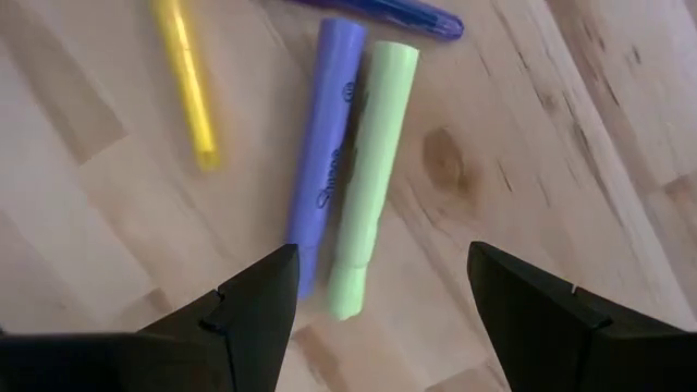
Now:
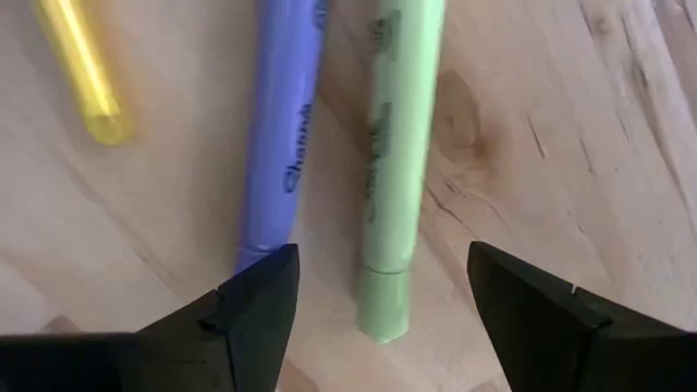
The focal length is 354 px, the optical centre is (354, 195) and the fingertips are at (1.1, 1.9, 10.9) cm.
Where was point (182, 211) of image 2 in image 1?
[248, 220]
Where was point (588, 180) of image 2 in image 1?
[547, 210]
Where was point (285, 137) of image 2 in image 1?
[321, 171]
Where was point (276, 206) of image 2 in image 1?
[310, 217]
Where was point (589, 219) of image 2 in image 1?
[550, 241]
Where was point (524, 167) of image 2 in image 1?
[496, 198]
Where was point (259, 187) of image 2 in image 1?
[301, 204]
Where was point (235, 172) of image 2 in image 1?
[284, 193]
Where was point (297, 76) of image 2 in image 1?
[331, 132]
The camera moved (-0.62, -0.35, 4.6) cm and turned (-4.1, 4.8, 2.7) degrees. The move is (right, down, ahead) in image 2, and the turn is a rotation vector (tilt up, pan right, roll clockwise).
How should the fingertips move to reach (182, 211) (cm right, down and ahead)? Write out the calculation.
Match in image 1: (248, 220)
Lens distortion: small
Without the rotation = (248, 220) rotated by (4.1, -4.8, -2.7) degrees = (216, 201)
Parallax in x = 216 - 182 = 34 px
Pixels from centre = 216 - 354 = -138 px
Depth = (focal length * move right - pixels from centre * move ahead) / parallax = (354 * (-0.62) - (-138) * 4.6) / 34 = (-219.48 - (-634.8)) / 34 = 415.32 / 34 = 12.2 cm
Right of the camera = (x - centre x) * depth / focal length = (182 - 354) * 12.2 / 354 = -5.9 cm
Down from the camera = (y - centre y) * depth / focal length = (211 - 195) * 12.2 / 354 = 0.6 cm
Offset = (right, down, depth) - fingertips = (-5.9, 0.6, 12.2) - (1.1, 1.9, 10.9) = (-7.0, -1.3, 1.3) cm
If I closed now, would that point be between the fingertips? no
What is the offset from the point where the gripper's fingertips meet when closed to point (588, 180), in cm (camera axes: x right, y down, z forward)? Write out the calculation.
Match in image 1: (547, 210)
Lens distortion: small
Without the rotation = (547, 210) rotated by (4.1, -4.8, -2.7) degrees = (510, 176)
Parallax in x = 510 - 588 = -78 px
Pixels from centre = 510 - 354 = 156 px
Depth = (focal length * move right - pixels from centre * move ahead) / parallax = (354 * (-0.62) - 156 * 4.6) / (-78) = (-219.48 - 717.6) / (-78) = -937.08 / (-78) = 12.0 cm
Right of the camera = (x - centre x) * depth / focal length = (588 - 354) * 12.0 / 354 = 7.9 cm
Down from the camera = (y - centre y) * depth / focal length = (180 - 195) * 12.0 / 354 = -0.5 cm
Offset = (right, down, depth) - fingertips = (7.9, -0.5, 12.0) - (1.1, 1.9, 10.9) = (6.8, -2.4, 1.1) cm
If I closed now, would that point be between the fingertips? no
